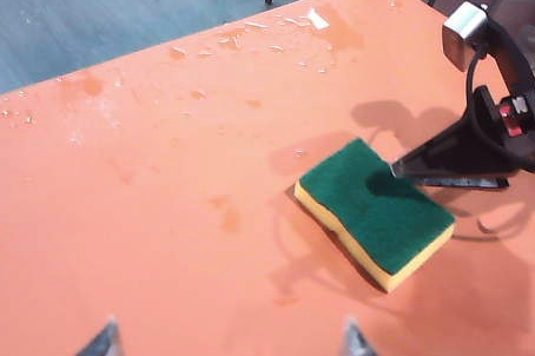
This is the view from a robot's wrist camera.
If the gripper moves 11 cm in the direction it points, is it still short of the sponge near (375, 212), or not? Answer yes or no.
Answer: Yes.
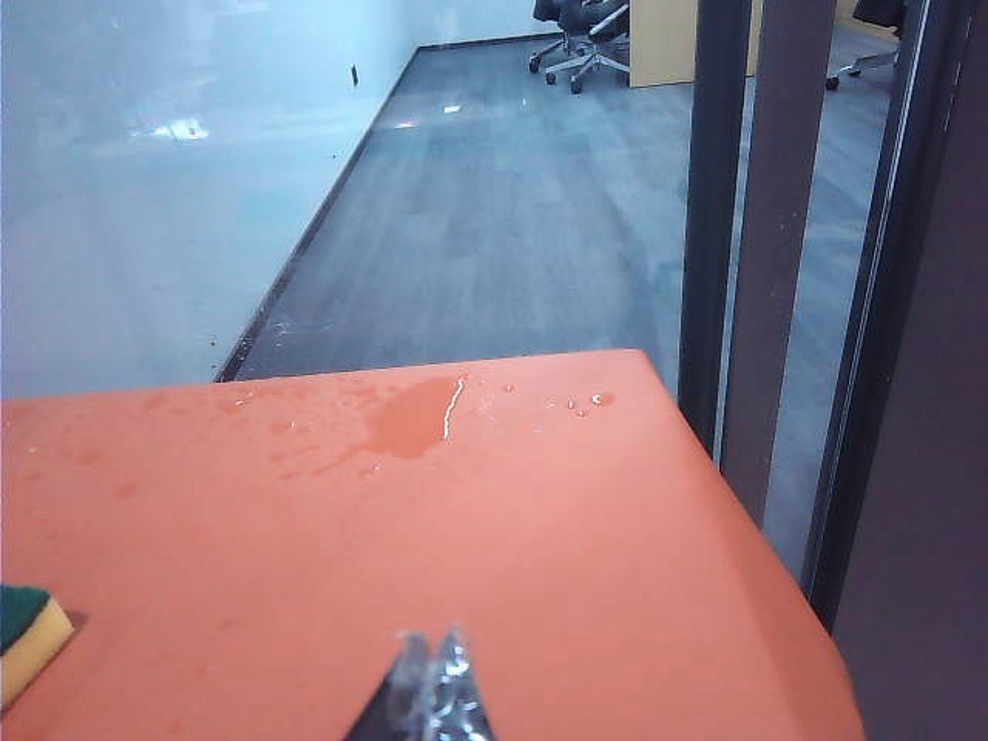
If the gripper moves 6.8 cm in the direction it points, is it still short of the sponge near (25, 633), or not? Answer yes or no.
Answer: Yes.
